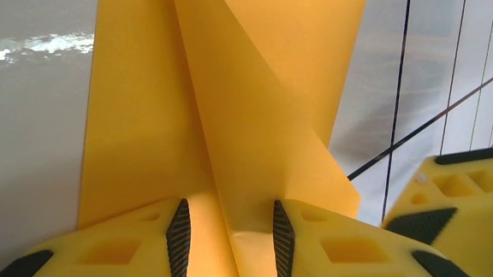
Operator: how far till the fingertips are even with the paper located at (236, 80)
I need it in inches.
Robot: 0.4 inches.
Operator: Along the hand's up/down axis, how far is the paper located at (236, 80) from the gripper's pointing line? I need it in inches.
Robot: 1.4 inches up.
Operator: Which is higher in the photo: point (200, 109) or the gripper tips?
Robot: Point (200, 109).
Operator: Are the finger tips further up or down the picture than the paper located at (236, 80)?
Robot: Down.
